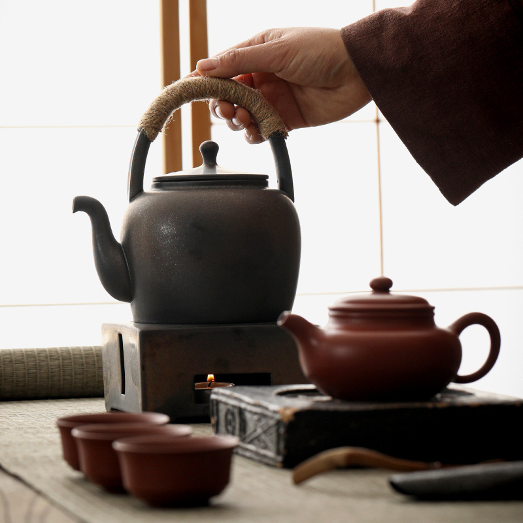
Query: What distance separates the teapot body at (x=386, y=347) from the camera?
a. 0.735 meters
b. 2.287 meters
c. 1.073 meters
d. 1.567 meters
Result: a
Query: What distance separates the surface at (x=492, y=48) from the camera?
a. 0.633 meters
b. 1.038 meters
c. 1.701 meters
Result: b
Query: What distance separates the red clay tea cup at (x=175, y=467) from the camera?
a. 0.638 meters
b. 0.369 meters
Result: a
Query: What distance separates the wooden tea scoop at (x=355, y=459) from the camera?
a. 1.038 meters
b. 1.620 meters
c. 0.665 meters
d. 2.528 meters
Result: c
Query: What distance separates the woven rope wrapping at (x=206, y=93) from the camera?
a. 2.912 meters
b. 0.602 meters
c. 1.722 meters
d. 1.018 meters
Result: d
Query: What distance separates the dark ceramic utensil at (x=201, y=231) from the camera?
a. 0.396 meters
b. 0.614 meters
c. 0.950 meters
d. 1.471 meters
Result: c
